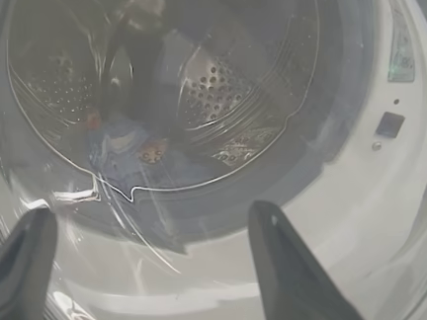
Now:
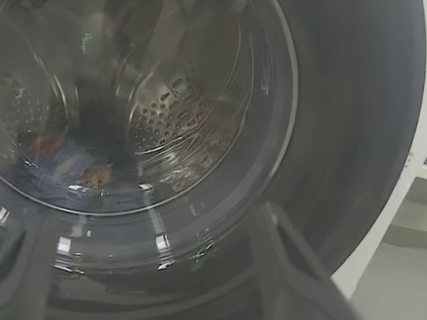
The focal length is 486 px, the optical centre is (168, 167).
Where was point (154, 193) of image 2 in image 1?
[211, 167]
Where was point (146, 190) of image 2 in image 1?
[203, 164]
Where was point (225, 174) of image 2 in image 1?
[285, 150]
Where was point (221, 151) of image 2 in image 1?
[281, 127]
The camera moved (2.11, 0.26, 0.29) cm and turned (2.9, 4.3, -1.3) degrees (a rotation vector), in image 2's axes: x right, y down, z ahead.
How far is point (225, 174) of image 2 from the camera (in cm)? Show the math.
In image 1: (285, 150)
Lens distortion: small
Without the rotation = (285, 150) rotated by (-2.9, -4.3, 1.3) degrees = (247, 177)
Parallax in x = 247 - 225 = 22 px
Pixels from centre = 247 - 168 = 79 px
Depth = (focal length · move right - pixels from centre · move ahead) / parallax = (486 · 2.11 - 79 · 0.29) / 22 = (1025.46 - 22.91) / 22 = 1002.55 / 22 = 45.6 cm
